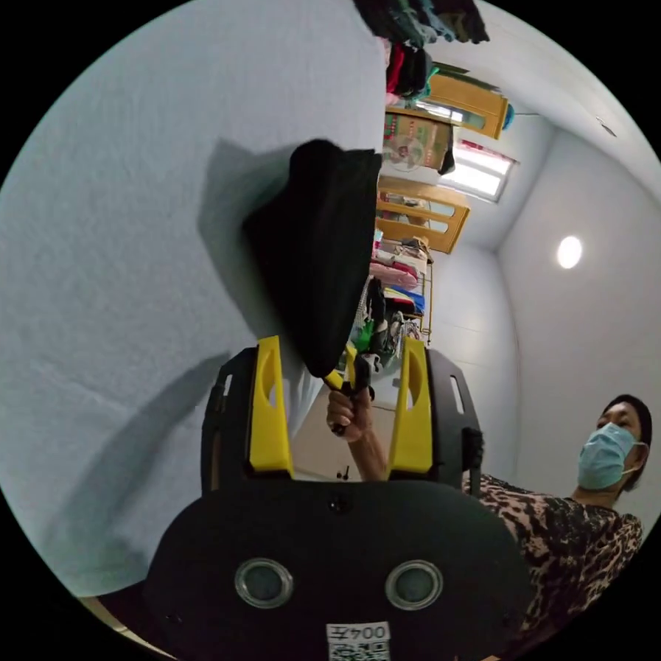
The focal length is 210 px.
<question>How far does the spot at pixel (523, 289) lie from the point of view of this shot?
[a] 4.6 m
[b] 2.4 m</question>
<answer>b</answer>
<question>Give me the range from the camera to the spot at pixel (381, 326).
[a] 14.2 m
[b] 4.0 m
[c] 7.6 m
[d] 2.1 m</question>
<answer>d</answer>
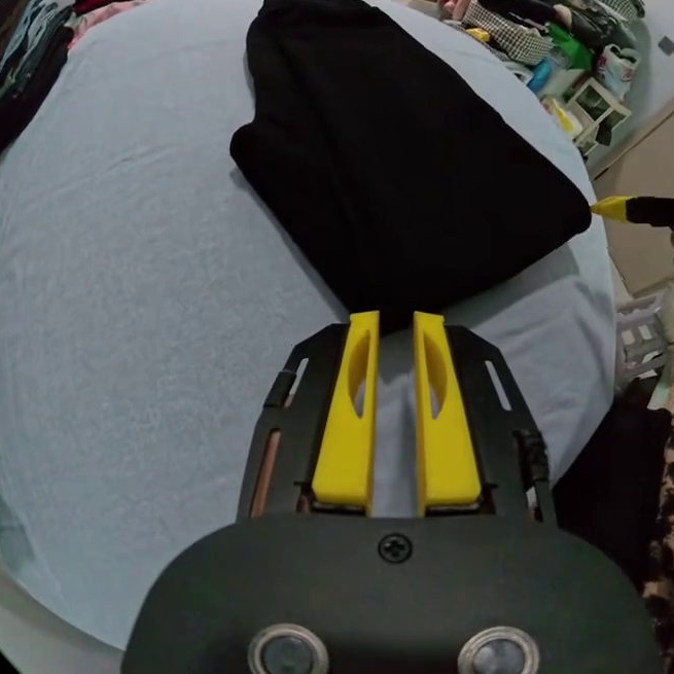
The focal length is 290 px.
<question>How far does the spot at pixel (386, 179) lie from the point of view of this shot?
[a] 0.2 m
[b] 0.3 m</question>
<answer>a</answer>
<question>Give me the range from the camera to the spot at pixel (397, 366).
[a] 0.4 m
[b] 0.2 m</question>
<answer>b</answer>
